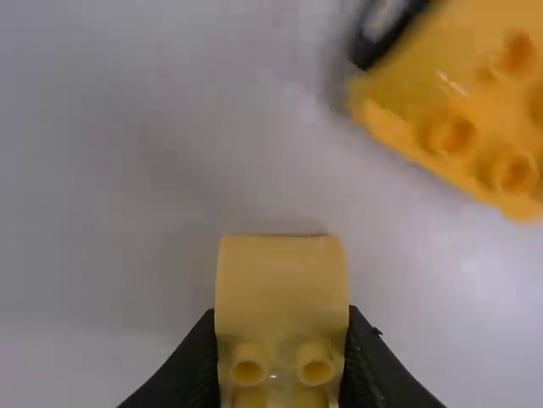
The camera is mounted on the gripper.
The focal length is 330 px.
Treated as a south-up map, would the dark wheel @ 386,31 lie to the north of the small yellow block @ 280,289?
No.
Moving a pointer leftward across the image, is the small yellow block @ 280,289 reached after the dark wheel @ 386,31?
Yes.
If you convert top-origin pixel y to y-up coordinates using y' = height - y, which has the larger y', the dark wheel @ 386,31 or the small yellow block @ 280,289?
The dark wheel.
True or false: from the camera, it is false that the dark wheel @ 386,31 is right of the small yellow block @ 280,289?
False.
